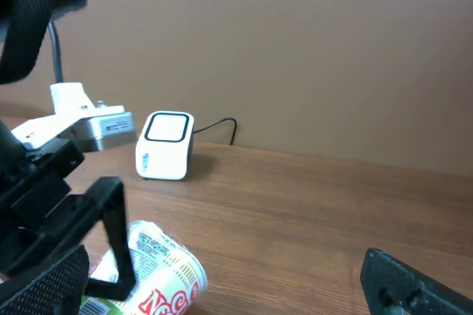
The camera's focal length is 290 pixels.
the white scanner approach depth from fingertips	37.6 centimetres
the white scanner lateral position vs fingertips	left: 10.6 centimetres
